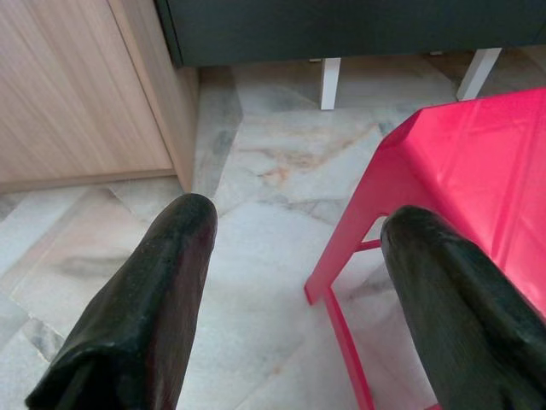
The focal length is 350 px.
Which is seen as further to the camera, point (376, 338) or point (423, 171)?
point (376, 338)

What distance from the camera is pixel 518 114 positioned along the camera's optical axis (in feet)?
0.952

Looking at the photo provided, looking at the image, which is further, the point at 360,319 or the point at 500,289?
the point at 360,319

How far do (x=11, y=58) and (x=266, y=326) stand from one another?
597mm

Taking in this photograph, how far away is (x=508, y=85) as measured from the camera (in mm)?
1011

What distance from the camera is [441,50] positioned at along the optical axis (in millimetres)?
747

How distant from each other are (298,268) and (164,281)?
0.650 m

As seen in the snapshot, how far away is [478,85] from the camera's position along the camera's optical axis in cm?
92.2

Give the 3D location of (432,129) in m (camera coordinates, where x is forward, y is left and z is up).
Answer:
(0.285, -0.133, 0.066)

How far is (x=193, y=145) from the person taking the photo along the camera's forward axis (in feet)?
2.834

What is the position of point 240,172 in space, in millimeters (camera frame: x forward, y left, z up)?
(844, 82, 86)

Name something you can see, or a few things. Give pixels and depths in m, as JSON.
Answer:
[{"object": "leg", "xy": [357, 231], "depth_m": 0.392}]

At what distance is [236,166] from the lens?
0.855m

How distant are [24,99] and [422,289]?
69.7cm

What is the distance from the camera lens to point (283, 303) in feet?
2.160

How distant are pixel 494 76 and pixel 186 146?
952 millimetres

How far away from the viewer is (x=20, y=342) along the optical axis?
628mm

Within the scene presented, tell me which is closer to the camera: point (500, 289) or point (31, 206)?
point (500, 289)
